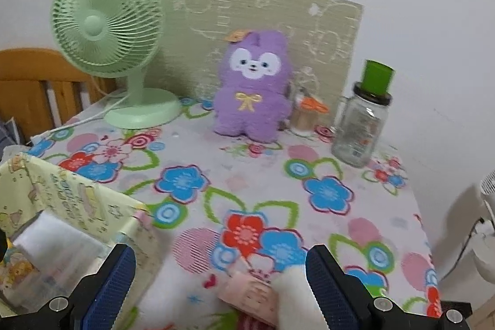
Operator: Turn the image upside down: which of the purple plush or the green fan would now appear lower?
Robot: the green fan
Operator: Were the photo reflected across its horizontal midline, where would the green fan end up, left or right?
Robot: left
Operator: When the green fan is spotted after the purple plush during a straight side-to-side glance across the photo, toward which side, right or left, is the glance moving?
Robot: left
Operator: In pixel coordinates where y counts downward from the top row, which of the green fan or the purple plush has the larger y value?
Robot: the purple plush
